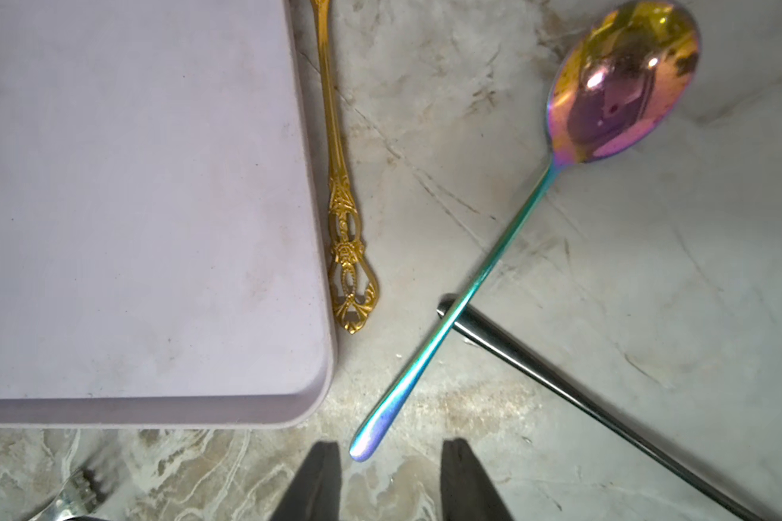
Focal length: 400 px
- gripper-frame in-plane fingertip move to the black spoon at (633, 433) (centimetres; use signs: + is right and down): 9.6, 5.1
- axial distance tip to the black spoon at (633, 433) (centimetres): 4.8
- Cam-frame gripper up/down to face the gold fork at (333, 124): up
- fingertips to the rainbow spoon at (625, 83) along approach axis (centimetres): 7.2
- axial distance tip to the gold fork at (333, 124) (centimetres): 11.0
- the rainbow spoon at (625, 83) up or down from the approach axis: up
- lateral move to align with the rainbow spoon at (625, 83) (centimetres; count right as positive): 7.3
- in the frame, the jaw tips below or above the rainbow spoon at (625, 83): below
